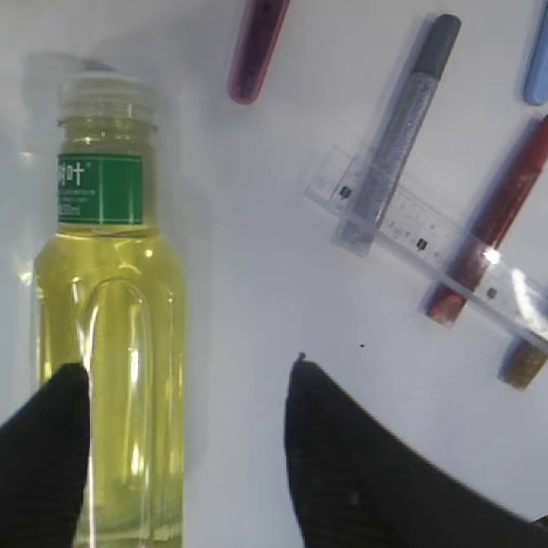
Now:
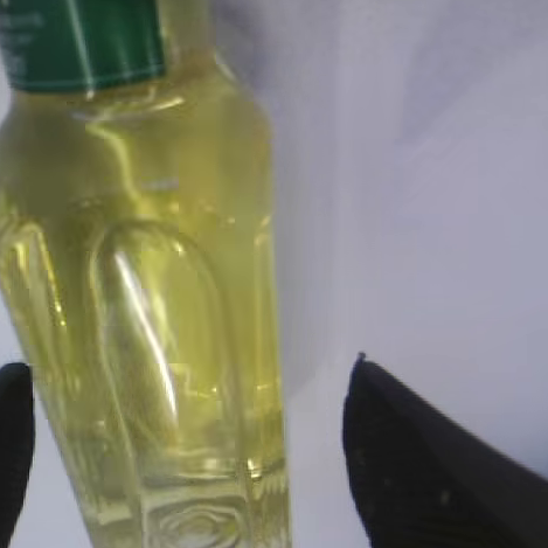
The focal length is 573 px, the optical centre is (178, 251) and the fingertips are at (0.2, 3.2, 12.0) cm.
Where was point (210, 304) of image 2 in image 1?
[147, 343]
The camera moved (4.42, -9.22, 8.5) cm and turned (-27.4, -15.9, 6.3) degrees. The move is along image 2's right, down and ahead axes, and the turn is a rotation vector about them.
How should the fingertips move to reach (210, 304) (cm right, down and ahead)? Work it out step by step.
Same point in image 1: (147, 343)
Lens distortion: small
With the camera's turn undone = (147, 343) rotated by (27.4, 15.9, -6.3) degrees = (308, 53)
Disparity in y = 53 − 304 = -251 px
Pixels from centre = 53 − 251 = -198 px
Depth = (focal length × move down − pixels from centre × move ahead) ÷ disparity = (573 × (-9.22) − (-198) × 8.5) ÷ (-251) = (-5283.06 − (-1683)) ÷ (-251) = -3600.06 ÷ (-251) = 14.3 cm
Right of the camera = (x − centre x) × depth ÷ focal length = (210 − 178) × 14.3 ÷ 573 = 0.8 cm
Down from the camera = (y − centre y) × depth ÷ focal length = (304 − 251) × 14.3 ÷ 573 = 1.3 cm
From the fingertips = (right, down, depth) − fingertips = (0.8, 1.3, 14.3) − (0.2, 3.2, 12.0) = (0.6, -1.9, 2.3) cm
Between the fingers? no
